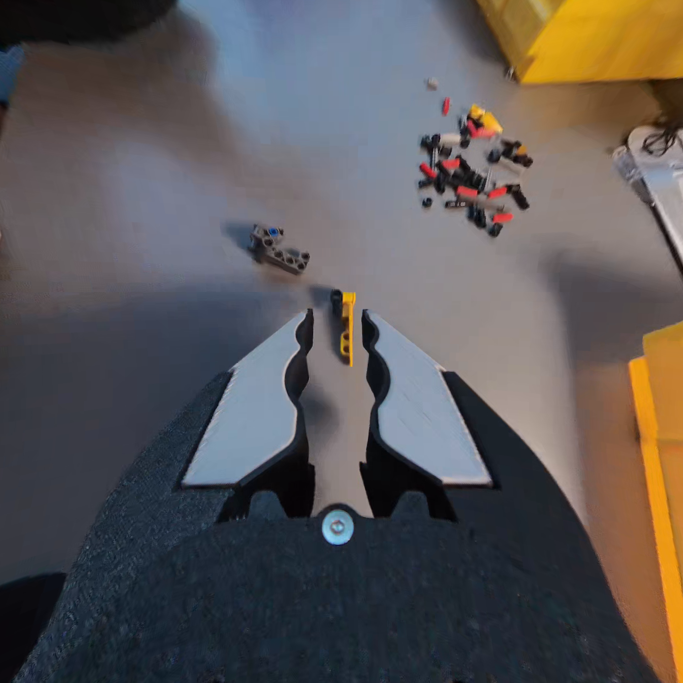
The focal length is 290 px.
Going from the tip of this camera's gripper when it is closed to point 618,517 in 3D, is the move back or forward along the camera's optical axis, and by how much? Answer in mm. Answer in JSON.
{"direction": "forward", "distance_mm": 19}

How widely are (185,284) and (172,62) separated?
206mm

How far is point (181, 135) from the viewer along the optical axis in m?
0.218

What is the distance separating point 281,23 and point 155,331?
31.1cm

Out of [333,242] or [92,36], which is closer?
[333,242]

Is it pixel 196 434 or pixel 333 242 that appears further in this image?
pixel 333 242

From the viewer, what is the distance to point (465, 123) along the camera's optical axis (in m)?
0.251

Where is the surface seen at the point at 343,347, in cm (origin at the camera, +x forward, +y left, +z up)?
(17.9, -0.1, -0.4)

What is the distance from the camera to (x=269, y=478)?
0.066 m

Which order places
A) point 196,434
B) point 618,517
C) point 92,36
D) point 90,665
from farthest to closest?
point 92,36 → point 618,517 → point 196,434 → point 90,665

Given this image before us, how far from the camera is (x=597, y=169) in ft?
0.844

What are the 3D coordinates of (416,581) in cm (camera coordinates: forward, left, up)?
(4.5, -1.2, -3.8)

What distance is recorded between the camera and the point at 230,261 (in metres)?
0.192

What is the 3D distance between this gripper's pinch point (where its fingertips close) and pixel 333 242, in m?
0.078

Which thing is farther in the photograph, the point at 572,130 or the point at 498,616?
the point at 572,130

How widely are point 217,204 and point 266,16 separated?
0.714 ft

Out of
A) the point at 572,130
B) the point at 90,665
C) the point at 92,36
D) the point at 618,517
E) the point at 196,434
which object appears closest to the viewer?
the point at 90,665

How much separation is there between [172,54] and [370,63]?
172 mm

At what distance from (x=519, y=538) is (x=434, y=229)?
20.9cm

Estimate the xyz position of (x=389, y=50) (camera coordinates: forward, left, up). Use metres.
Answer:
(0.274, -0.046, 0.278)

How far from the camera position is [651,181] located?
24.9cm

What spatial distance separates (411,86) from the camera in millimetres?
263

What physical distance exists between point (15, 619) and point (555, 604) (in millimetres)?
195

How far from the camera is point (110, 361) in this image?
166 millimetres

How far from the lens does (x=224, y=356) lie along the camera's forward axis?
0.174 m

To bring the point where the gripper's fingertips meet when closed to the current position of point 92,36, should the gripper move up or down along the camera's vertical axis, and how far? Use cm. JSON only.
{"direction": "up", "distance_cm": 23.5}

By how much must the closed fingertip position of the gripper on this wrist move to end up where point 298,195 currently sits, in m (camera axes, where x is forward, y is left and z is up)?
(0.062, 0.032, 0.095)
